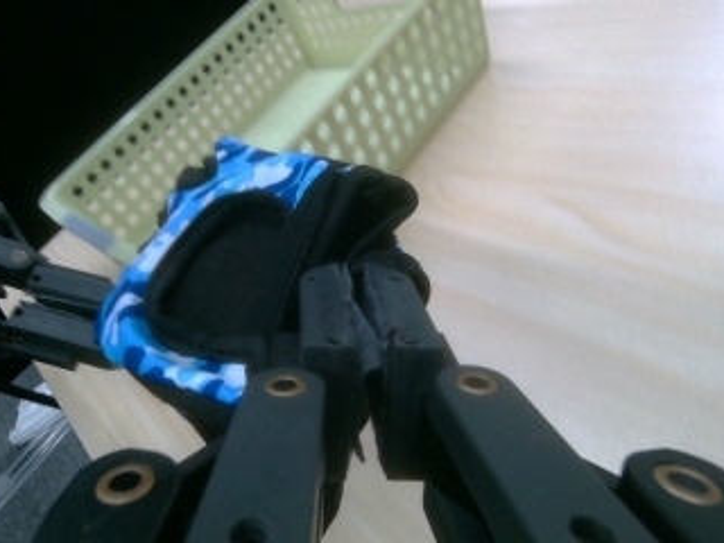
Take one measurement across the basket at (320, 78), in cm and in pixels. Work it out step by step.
Actual size ≈ 32.3 cm
Edges: (60, 177), (482, 32)
Apparent size = √((482 - 60)² + (177 - 32)²) = 446 px
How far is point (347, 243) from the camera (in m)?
0.11
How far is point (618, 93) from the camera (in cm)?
27.8
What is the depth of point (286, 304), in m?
0.10
